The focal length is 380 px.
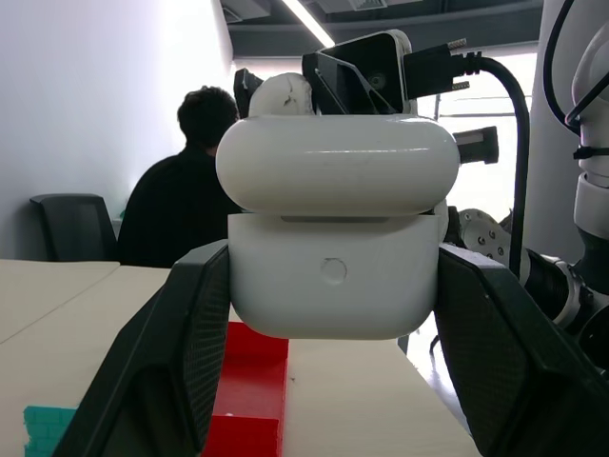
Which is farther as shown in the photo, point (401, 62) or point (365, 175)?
point (401, 62)

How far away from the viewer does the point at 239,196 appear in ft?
0.271

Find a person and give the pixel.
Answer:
(181,200)

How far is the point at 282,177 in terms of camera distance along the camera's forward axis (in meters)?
0.078

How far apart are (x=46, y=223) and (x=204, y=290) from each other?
3.372 ft

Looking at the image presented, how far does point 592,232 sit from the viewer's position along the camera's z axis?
0.286 meters

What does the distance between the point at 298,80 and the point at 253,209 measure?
0.065 meters

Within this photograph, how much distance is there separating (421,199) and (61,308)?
512 millimetres

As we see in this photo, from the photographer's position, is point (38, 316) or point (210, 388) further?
point (38, 316)

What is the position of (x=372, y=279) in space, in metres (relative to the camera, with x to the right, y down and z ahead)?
(0.016, 0.011, 0.085)

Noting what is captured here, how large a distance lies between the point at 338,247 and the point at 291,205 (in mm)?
15

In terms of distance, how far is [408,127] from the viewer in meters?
0.078

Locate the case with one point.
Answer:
(333, 248)

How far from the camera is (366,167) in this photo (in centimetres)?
7.6

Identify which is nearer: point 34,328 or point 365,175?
point 365,175

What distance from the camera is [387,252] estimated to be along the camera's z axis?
0.085m

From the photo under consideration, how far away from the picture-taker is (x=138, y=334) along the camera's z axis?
0.064m

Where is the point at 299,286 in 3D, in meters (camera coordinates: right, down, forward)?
(-0.001, 0.013, 0.087)

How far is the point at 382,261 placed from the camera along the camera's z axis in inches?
3.36
